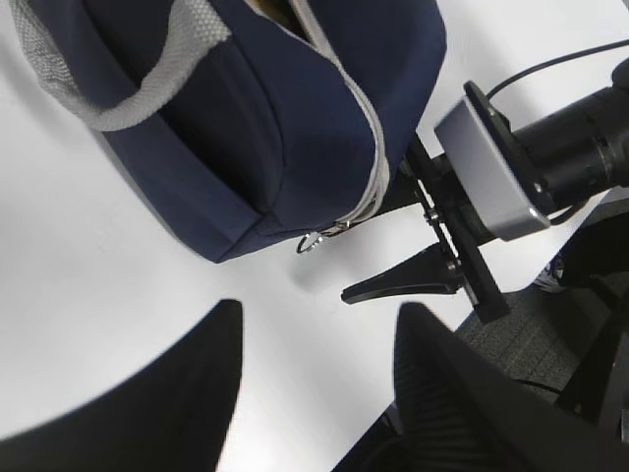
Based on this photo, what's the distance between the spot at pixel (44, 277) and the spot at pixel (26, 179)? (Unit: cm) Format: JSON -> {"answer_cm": 6.2}
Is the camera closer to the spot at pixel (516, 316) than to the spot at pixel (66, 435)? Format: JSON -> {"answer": false}
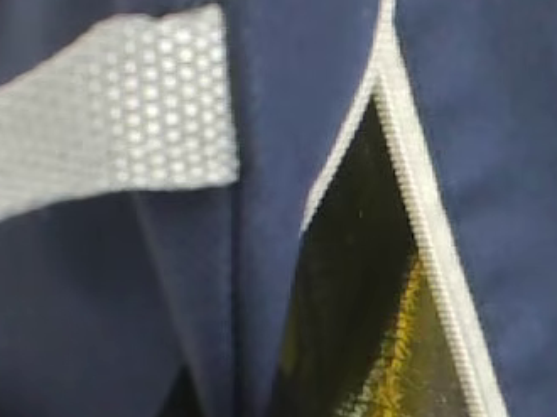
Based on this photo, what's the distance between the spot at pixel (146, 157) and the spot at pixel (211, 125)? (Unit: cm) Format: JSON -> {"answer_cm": 0.9}
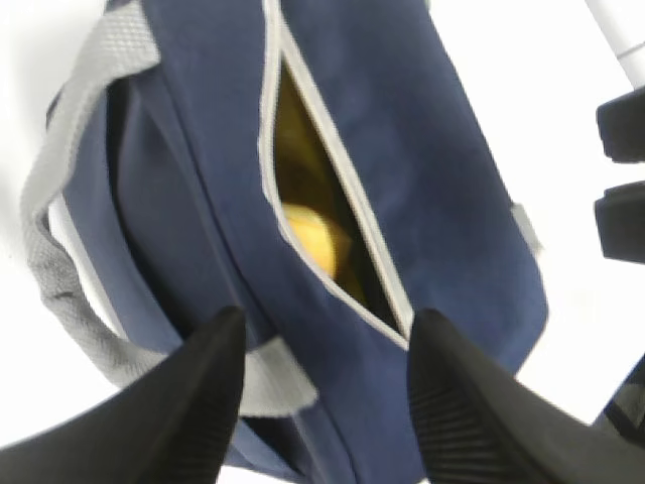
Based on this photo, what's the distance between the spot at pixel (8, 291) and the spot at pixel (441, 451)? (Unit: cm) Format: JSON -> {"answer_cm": 26.3}
